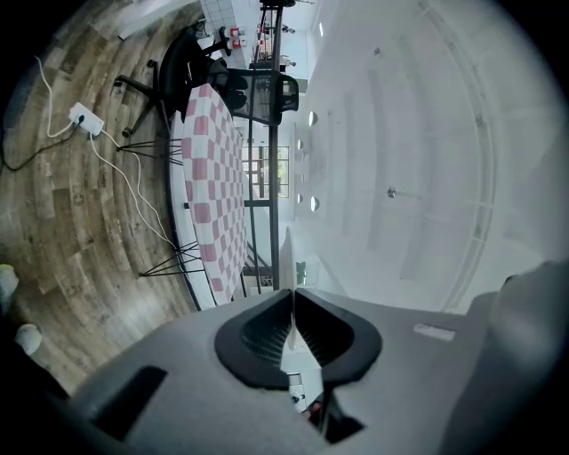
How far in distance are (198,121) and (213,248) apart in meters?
0.574

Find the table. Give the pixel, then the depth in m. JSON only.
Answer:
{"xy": [214, 187], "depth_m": 0.592}

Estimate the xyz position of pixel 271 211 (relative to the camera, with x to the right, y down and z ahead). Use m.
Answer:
(-0.151, -0.136, 1.274)

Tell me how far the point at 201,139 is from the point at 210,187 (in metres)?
0.208

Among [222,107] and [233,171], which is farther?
[233,171]

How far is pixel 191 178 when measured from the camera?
0.482 metres

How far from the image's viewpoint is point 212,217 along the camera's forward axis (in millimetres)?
582

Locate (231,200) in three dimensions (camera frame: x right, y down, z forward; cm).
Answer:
(-37.0, -17.1, 84.7)

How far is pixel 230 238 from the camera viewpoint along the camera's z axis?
82.6 centimetres

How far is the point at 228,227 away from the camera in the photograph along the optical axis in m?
0.794

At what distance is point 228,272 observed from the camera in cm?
75.3

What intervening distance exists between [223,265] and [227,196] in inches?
15.88

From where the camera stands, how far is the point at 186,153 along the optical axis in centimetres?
44.6

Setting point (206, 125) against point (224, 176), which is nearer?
point (206, 125)

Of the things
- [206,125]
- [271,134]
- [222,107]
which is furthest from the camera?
[271,134]

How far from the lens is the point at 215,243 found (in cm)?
60.3

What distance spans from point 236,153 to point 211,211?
591mm

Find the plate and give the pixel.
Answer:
(289, 259)

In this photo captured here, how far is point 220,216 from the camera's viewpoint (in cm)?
66.4
